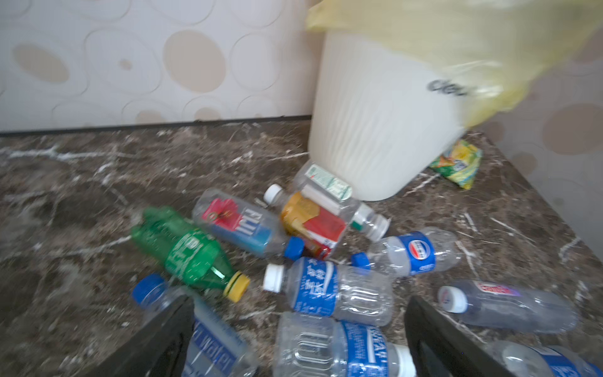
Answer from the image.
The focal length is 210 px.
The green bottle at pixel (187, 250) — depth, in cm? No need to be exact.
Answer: Around 25 cm.
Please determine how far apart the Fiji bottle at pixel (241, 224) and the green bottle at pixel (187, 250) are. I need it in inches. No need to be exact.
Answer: About 3 in.
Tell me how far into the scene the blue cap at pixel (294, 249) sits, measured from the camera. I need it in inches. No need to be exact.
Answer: Close to 12 in.
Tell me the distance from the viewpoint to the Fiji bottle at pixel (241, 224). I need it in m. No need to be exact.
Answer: Estimated at 0.29 m.
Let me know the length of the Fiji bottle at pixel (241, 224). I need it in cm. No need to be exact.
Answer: Estimated 16 cm.
